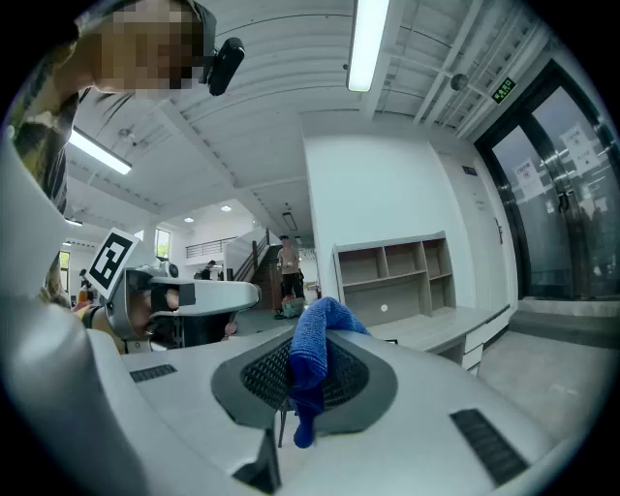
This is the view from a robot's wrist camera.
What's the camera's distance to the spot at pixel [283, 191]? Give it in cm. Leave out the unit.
267.7
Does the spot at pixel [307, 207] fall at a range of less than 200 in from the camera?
Yes.
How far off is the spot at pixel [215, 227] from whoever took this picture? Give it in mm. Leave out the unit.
4286
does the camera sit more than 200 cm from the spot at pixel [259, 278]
Yes.
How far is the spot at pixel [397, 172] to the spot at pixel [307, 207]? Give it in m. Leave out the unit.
2.404
